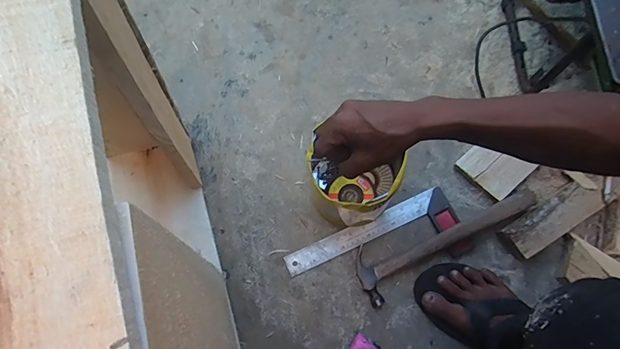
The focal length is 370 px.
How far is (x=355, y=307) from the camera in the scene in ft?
2.02

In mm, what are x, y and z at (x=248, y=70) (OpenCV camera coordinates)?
(-126, -214, 768)

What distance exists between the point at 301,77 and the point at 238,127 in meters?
0.16

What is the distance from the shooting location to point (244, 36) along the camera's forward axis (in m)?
0.80

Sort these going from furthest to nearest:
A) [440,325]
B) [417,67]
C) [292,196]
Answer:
1. [417,67]
2. [292,196]
3. [440,325]

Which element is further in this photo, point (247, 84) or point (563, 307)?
point (247, 84)

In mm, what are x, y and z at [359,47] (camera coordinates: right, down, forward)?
(102, -264, 774)

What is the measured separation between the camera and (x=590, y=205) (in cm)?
60.4

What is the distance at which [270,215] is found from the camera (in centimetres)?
67.4

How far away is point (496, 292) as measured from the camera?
58.3 centimetres

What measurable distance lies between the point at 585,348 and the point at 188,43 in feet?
2.65

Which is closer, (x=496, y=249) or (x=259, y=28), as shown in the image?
(x=496, y=249)

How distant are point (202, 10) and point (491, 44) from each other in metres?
0.61

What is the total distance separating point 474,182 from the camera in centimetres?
66.3

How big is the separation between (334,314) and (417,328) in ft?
0.44

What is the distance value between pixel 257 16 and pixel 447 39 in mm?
402

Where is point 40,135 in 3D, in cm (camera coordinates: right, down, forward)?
(-14.2, -2.0, 19.6)

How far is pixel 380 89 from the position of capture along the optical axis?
741 mm

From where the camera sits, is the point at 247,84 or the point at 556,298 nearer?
the point at 556,298

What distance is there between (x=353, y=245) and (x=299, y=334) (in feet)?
0.56

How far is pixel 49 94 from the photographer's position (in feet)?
0.67

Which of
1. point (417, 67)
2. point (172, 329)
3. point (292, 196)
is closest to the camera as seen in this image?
point (172, 329)

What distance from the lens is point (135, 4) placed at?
0.82 meters
